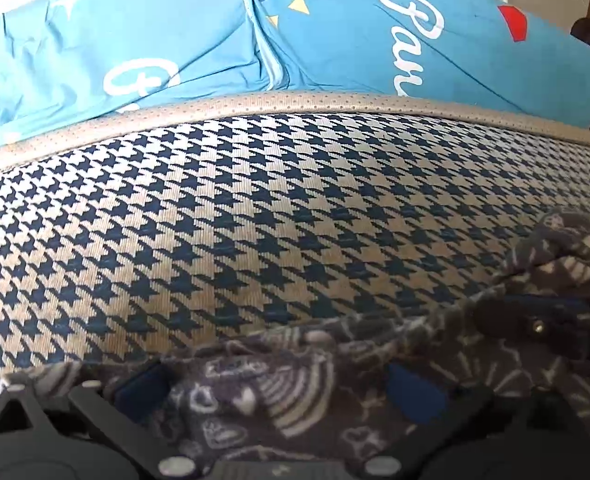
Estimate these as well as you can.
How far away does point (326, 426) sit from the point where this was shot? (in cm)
It's 11.7 cm away.
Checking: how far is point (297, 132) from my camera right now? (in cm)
The camera is 28.9 cm from point (297, 132).
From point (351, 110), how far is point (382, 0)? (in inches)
roughly 5.5 in
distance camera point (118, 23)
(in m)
Estimated at 0.263 m.
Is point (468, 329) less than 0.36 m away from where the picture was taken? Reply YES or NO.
YES.
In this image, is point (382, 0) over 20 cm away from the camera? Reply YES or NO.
YES.
